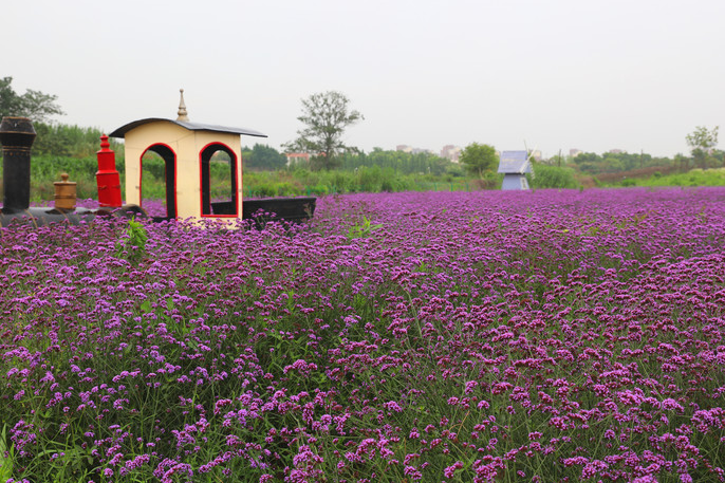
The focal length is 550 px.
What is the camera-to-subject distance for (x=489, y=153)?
4829cm

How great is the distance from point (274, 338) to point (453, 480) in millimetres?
2162

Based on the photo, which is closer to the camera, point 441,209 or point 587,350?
point 587,350

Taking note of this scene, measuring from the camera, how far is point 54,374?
3250mm

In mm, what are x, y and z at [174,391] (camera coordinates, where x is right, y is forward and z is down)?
(-1212, 3536, 969)

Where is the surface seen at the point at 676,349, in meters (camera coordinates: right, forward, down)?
(1.76, 3.05, 0.60)

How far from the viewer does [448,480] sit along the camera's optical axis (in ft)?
7.59

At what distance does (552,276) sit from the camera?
5941 millimetres

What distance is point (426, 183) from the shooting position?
33.3 m

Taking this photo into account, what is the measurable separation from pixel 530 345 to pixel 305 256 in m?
2.91

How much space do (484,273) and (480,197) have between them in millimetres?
11895

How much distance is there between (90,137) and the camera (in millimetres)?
37857

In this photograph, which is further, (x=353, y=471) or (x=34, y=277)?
(x=34, y=277)

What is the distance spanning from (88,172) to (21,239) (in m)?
22.6

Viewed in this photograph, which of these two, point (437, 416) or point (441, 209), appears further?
point (441, 209)

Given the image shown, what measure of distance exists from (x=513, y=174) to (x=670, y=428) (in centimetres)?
3471

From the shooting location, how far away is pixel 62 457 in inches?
111

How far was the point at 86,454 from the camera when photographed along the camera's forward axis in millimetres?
2885

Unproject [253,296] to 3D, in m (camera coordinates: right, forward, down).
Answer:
(-0.84, 4.21, 0.42)

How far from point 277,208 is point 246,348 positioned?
716 centimetres

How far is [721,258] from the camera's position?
474 centimetres

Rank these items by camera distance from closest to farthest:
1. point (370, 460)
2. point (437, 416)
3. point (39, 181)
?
1. point (370, 460)
2. point (437, 416)
3. point (39, 181)

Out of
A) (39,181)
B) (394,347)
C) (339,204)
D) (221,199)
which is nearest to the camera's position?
(394,347)
